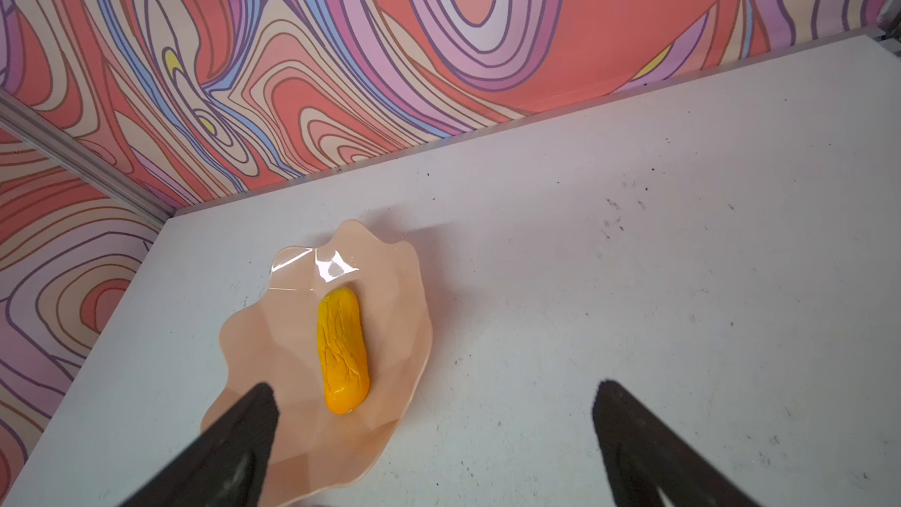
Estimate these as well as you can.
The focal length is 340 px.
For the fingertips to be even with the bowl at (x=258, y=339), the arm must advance 8.9 inches.
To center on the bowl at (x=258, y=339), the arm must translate left.
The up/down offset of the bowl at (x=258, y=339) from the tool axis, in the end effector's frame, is 8.5 inches down.
